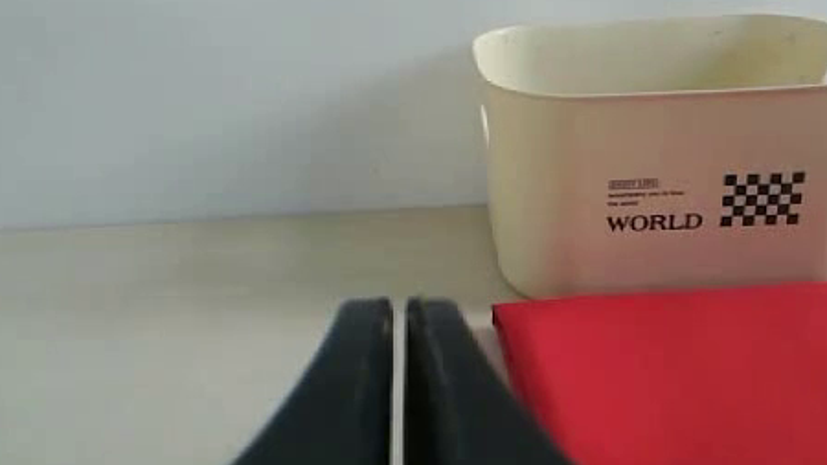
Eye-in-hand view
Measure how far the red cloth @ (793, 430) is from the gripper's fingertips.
Around 37.5 cm to the red cloth.

